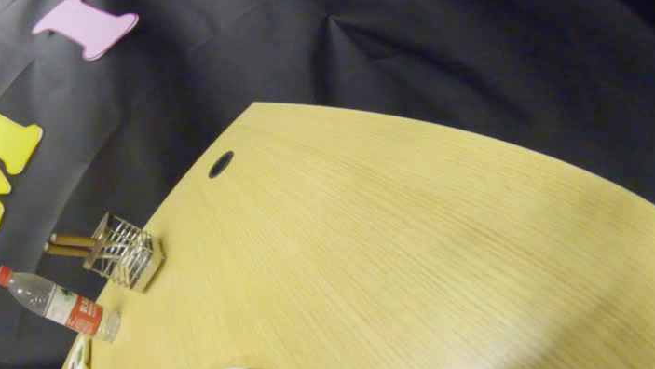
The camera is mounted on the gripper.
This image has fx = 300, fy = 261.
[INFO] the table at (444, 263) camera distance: 14.2 cm
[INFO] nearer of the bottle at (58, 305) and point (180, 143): the bottle at (58, 305)
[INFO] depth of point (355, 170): 24.8 cm
